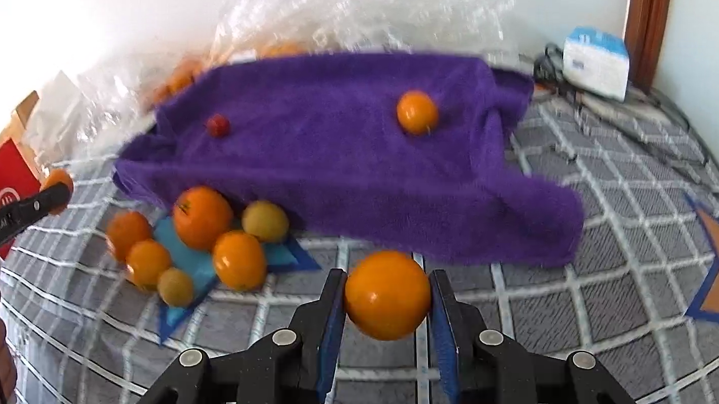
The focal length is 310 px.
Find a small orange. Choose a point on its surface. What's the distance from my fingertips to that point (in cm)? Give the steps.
Where the fingertips would meet: at (390, 285), depth ≈ 12.9 cm
Small orange: at (388, 298), depth ≈ 9.5 cm
Ahead = object depth - fingertip depth = 9.5 - 12.9 = -3.4 cm
Right of the fingertips ≈ -0.1 cm
Down from the fingertips ≈ -0.5 cm
Distance = √(ahead² + right² + down²) = √((-3.4)² + (-0.1)² + (-0.5)²) = 3.4 cm
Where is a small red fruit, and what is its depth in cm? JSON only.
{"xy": [219, 127], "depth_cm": 26.0}
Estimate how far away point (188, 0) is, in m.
0.372
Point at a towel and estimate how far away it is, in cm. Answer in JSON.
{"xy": [318, 143], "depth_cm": 24.4}
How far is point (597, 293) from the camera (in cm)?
13.5
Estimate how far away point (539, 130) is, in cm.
24.1
